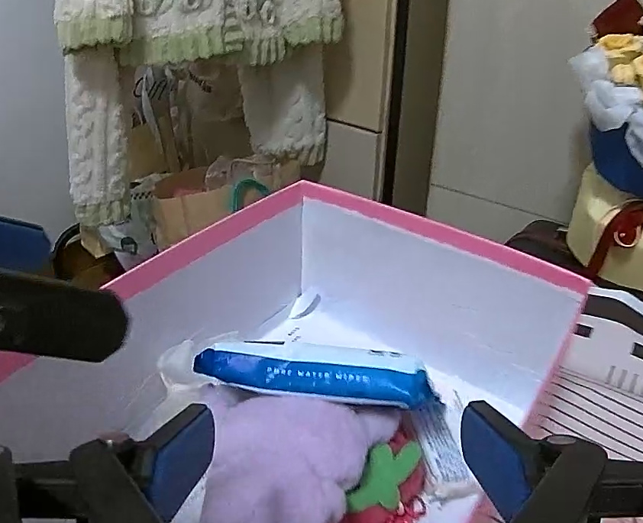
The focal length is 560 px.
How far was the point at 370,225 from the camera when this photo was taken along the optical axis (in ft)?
1.217

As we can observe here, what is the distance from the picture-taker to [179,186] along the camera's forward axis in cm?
126.3

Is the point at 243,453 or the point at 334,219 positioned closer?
the point at 243,453

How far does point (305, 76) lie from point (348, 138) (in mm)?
180

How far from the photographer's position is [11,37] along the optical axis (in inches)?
48.76

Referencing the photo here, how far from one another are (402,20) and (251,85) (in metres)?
0.517

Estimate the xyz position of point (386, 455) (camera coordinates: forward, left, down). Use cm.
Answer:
(27.1, -3.2, 9.6)

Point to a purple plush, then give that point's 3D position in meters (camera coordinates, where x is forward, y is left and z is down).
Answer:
(276, 482), at (0.218, 0.019, 0.089)

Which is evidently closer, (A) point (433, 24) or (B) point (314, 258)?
(B) point (314, 258)

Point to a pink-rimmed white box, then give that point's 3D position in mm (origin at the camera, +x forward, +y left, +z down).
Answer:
(428, 230), at (344, -65, -19)

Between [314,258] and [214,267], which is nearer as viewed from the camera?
[214,267]

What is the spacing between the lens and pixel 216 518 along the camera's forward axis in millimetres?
208

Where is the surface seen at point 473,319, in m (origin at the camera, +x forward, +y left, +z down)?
(0.348, -0.095, 0.036)

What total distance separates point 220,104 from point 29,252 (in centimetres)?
127.6

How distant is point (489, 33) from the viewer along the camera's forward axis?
2.939ft

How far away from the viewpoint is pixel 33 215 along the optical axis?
1.496m

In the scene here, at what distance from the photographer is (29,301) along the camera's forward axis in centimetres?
11.6

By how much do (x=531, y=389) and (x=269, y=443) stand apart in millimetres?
187

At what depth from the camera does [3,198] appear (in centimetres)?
139.8
